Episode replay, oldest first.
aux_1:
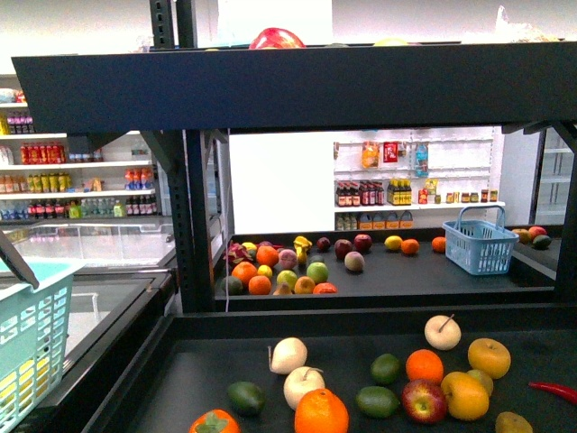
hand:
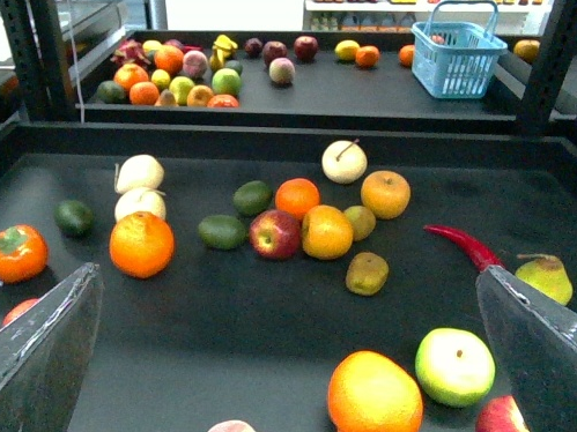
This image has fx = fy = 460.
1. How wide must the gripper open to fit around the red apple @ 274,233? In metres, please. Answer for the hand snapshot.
0.080 m.
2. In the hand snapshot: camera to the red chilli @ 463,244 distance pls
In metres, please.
0.749 m.
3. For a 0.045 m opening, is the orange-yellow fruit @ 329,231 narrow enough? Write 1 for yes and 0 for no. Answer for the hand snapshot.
0
